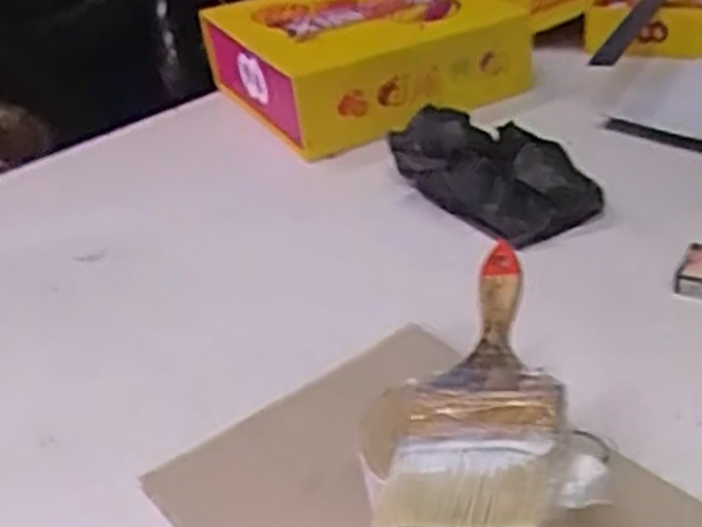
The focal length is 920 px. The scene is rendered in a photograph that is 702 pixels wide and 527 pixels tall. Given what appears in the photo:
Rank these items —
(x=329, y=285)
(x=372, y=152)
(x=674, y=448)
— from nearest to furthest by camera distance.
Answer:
(x=674, y=448) < (x=329, y=285) < (x=372, y=152)

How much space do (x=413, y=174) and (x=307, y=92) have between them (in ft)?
0.540

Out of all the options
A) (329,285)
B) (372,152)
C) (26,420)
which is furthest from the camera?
(372,152)

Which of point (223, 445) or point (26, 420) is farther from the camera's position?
point (26, 420)

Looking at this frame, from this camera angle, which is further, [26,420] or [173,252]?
[173,252]

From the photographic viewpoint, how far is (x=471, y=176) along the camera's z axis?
0.745 m

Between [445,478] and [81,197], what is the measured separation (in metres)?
0.664

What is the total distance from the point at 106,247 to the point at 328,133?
0.800 ft

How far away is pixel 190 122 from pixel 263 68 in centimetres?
15.5

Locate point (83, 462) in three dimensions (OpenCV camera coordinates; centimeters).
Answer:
(-16.5, 12.4, 59.0)

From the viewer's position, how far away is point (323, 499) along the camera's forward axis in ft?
1.687

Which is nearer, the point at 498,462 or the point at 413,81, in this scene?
the point at 498,462

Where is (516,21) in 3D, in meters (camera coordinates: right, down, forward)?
(0.171, -0.250, 0.944)

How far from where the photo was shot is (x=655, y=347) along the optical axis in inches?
23.42

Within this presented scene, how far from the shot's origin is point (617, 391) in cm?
56.4

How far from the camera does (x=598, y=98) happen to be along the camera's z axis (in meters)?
0.938

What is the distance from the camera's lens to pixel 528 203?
72.5 cm

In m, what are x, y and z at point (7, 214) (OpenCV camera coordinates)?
(-0.321, -0.045, 0.915)

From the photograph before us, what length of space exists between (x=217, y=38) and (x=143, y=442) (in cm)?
59.0

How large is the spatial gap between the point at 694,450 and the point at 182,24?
192.8 centimetres

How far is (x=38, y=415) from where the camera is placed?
2.113 ft

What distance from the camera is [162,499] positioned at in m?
0.545

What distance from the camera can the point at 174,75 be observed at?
2294mm
